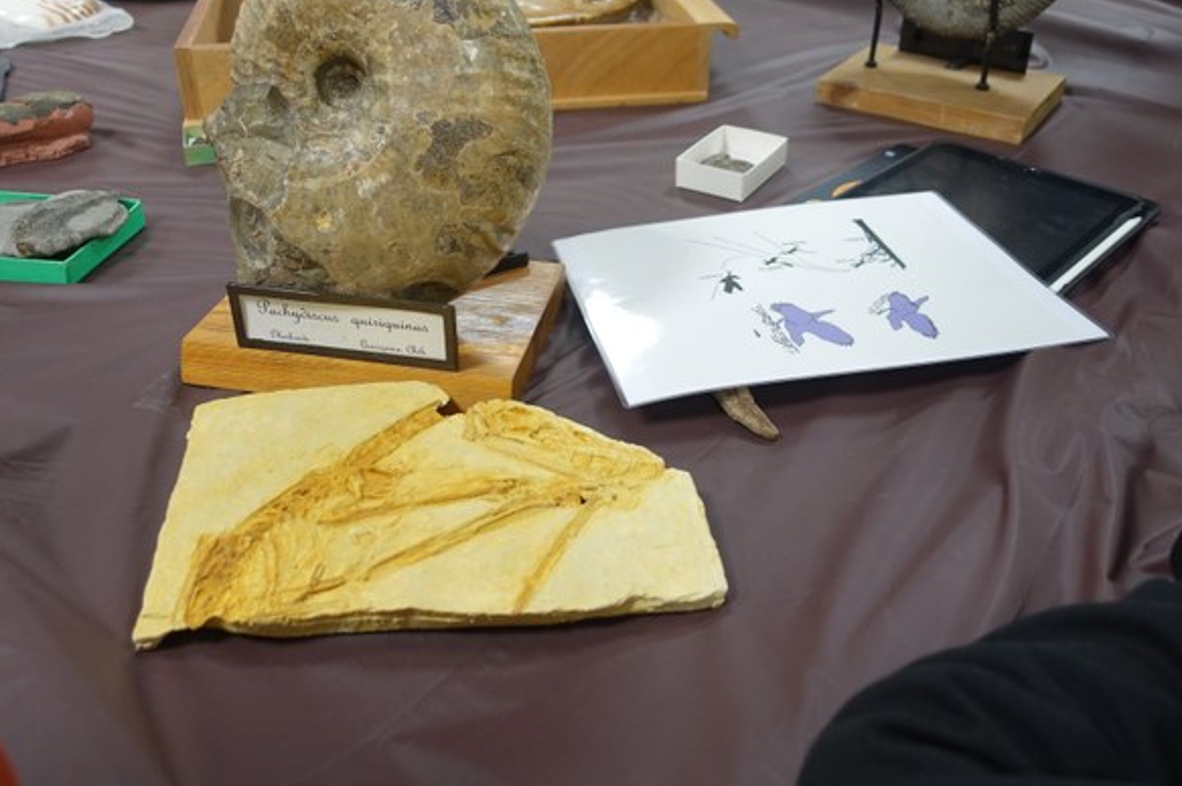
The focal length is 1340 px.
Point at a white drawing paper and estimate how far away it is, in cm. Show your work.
Position in the image: (805, 294)
Endpoints: (578, 302), (1097, 327)
Size in the image = √((1097 - 578)² + (327 - 302)²) = 520 px
True size ≈ 27.9 cm
Distance = focal length × true size / size in the image = 1340 × 27.9 / 520 = 71.9 cm
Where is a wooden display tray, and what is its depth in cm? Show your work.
Position in the image: (564, 49)
Endpoints: (183, 29), (734, 21)
Size in the image = √((734 - 183)² + (29 - 21)²) = 551 px
True size ≈ 41.6 cm
Distance = focal length × true size / size in the image = 1340 × 41.6 / 551 = 101.2 cm
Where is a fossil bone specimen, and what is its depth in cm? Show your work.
Position in the image: (416, 521)
Endpoints: (165, 517), (708, 529)
Size in the image = √((708 - 165)² + (529 - 517)²) = 543 px
True size ≈ 23.6 cm
Distance = focal length × true size / size in the image = 1340 × 23.6 / 543 = 58.2 cm
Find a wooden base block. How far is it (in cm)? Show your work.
Position in the image: (481, 347)
Endpoints: (181, 371), (550, 327)
Size in the image = √((550 - 181)² + (371 - 327)²) = 372 px
True size ≈ 18.9 cm
Distance = focal length × true size / size in the image = 1340 × 18.9 / 372 = 68.1 cm
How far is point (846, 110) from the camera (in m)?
1.001
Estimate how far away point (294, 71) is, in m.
0.654
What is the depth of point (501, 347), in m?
0.673
